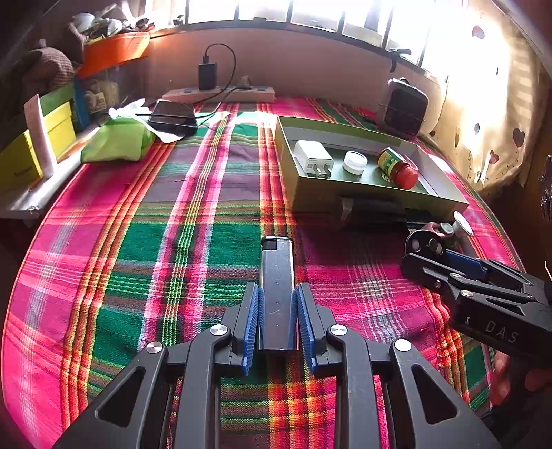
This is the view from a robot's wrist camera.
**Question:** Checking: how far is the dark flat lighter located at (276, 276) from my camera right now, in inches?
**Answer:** 4.8 in or so.

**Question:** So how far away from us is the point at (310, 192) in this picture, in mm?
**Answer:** It's 163 mm away.

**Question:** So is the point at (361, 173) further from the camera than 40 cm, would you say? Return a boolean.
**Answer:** False

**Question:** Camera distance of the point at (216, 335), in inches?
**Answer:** The depth is 2.9 in.

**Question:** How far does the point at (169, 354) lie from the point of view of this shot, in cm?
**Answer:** The camera is 6.5 cm from the point at (169, 354).

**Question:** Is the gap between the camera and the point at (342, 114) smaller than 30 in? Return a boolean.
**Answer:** True

